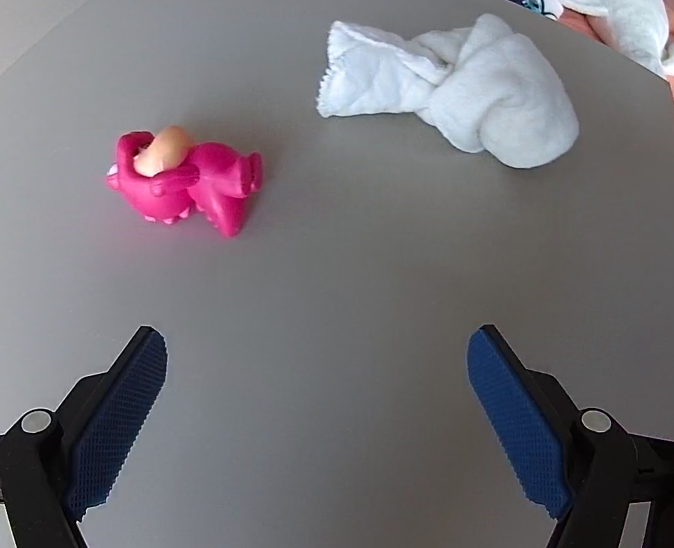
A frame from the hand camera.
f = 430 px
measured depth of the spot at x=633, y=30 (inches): 25
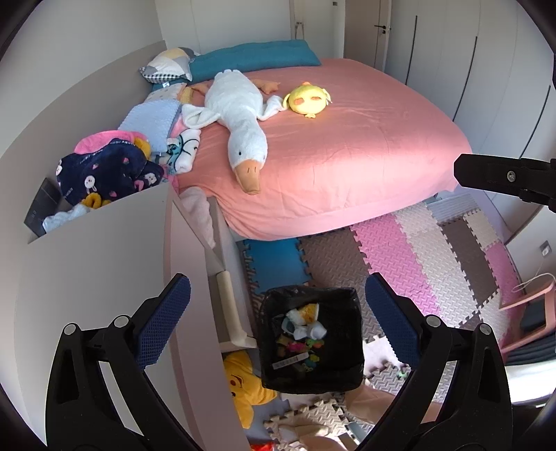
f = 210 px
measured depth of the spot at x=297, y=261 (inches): 40
